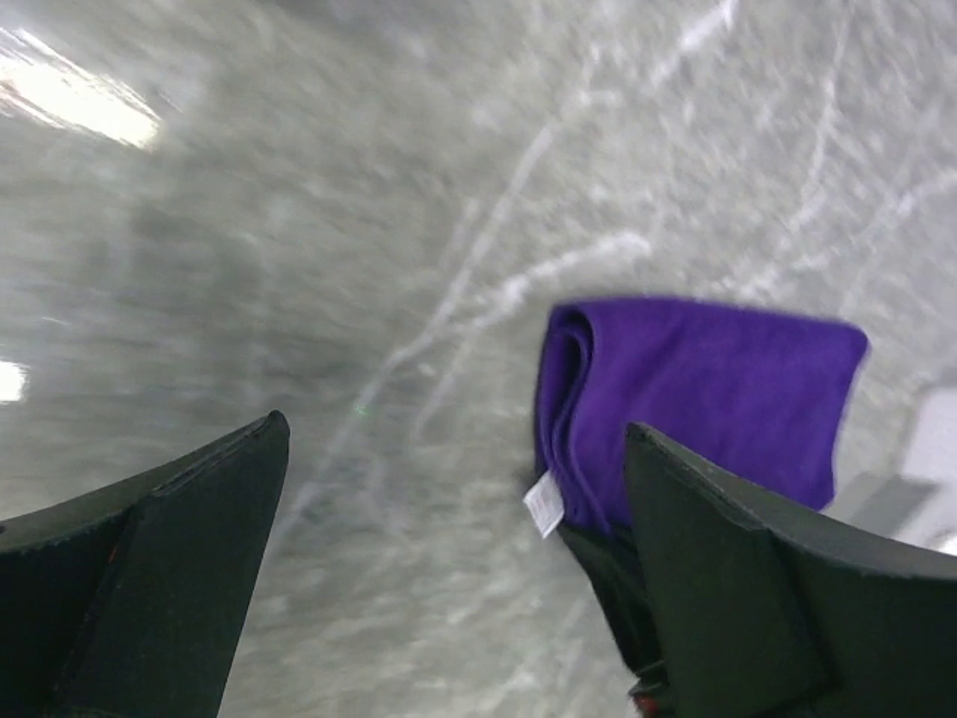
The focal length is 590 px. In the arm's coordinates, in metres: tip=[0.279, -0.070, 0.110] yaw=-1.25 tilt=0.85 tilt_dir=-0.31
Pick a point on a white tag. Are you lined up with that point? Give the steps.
White tag: at (543, 500)
Going straight down, the gripper lands at: (319, 356)
Error right in the picture ≈ 0.109 m
Error up in the picture ≈ -0.086 m
Picture right, in the arm's axes = (cos(yaw), sin(yaw)) = (cos(-1.25), sin(-1.25)) = (0.315, -0.949)
Picture up, in the arm's axes = (-sin(yaw), cos(yaw)) = (0.949, 0.315)
Move = error right · picture right + error up · picture up = 0.109 · (0.315, -0.949) + (-0.086) · (0.949, 0.315) = (-0.047, -0.131) m
New position = tip + move = (0.279, -0.070) + (-0.047, -0.131) = (0.232, -0.201) m
Length of the move = √((-0.047)² + (-0.131)²) = 0.139 m
Lined up (within 0.02 m)? 0.139 ≥ 0.02, so no
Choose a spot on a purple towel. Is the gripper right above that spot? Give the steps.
Purple towel: at (745, 388)
Going straight down, the gripper lands at: (319, 356)
Error right in the picture ≈ 0.270 m
Error up in the picture ≈ -0.047 m
Picture right, in the arm's axes = (cos(yaw), sin(yaw)) = (cos(-1.25), sin(-1.25)) = (0.315, -0.949)
Picture up, in the arm's axes = (-sin(yaw), cos(yaw)) = (0.949, 0.315)
Move = error right · picture right + error up · picture up = 0.270 · (0.315, -0.949) + (-0.047) · (0.949, 0.315) = (0.040, -0.271) m
New position = tip + move = (0.279, -0.070) + (0.040, -0.271) = (0.319, -0.341) m
Length of the move = √(0.040² + (-0.271)²) = 0.274 m
Lined up (within 0.02 m)? 0.274 ≥ 0.02, so no
